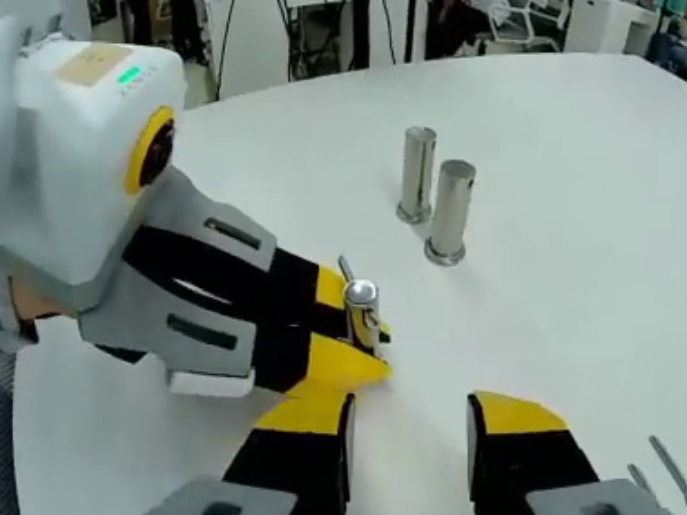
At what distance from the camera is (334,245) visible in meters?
0.252

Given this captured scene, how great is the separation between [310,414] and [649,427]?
0.586 ft

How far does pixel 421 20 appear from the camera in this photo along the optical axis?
5.937 ft

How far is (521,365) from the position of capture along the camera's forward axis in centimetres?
18.1

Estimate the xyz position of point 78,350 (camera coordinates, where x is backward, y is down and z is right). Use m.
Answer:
(-0.199, 0.063, -0.171)

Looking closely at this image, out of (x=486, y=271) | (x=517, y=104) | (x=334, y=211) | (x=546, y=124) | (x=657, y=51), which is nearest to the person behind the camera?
(x=486, y=271)

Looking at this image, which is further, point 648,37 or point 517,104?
point 648,37

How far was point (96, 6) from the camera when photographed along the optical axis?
330.6cm

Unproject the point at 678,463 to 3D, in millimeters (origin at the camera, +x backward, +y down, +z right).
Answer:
(-120, 115, 168)

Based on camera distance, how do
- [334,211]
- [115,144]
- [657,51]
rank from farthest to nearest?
1. [657,51]
2. [334,211]
3. [115,144]

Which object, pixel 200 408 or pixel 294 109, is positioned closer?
pixel 200 408

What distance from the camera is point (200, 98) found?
7.455 feet

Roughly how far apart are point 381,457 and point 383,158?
24.1cm

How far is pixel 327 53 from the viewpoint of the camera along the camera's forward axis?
226.9 centimetres

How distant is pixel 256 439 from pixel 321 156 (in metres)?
0.275

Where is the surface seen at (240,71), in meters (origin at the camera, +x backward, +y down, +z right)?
(-1.741, -0.924, -0.548)

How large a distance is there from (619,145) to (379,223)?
304mm

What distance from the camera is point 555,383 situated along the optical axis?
170 mm

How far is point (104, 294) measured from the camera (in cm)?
11.1

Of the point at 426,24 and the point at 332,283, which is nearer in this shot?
the point at 332,283

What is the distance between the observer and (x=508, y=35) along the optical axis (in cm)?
194.3

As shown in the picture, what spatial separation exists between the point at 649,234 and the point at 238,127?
15.91 inches

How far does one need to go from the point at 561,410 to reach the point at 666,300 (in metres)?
0.125
